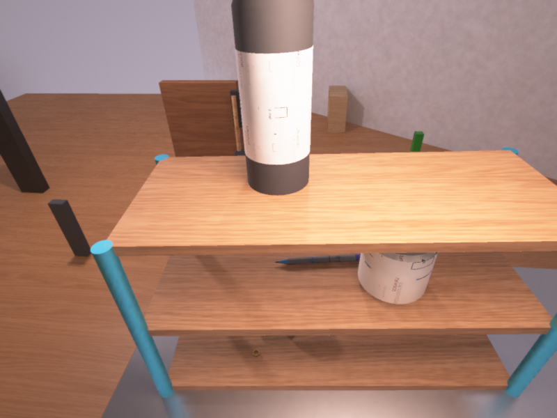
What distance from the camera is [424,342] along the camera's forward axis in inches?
20.08

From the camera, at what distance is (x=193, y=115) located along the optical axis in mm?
2329

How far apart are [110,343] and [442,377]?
156.3 centimetres

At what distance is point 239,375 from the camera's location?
47.6cm

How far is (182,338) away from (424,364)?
1.216ft

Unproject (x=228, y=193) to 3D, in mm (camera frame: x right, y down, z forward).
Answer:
(-59, -18, 386)

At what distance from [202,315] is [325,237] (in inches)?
7.66

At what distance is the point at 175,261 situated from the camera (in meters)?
0.483

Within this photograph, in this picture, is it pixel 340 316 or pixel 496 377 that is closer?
pixel 340 316

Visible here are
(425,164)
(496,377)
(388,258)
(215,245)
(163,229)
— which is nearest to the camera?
(215,245)

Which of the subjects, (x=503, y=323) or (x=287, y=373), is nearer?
(x=503, y=323)

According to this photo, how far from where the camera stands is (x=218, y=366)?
1.602 feet

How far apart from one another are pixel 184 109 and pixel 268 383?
2174mm

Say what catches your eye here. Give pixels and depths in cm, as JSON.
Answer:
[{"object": "pen", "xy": [320, 259], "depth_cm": 46.6}]

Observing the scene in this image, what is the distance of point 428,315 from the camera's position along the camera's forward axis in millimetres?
396

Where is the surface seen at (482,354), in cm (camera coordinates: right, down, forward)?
(30.6, 21.7, 49.2)

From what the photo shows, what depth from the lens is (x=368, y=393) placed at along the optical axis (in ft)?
1.517

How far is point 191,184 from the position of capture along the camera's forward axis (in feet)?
1.325
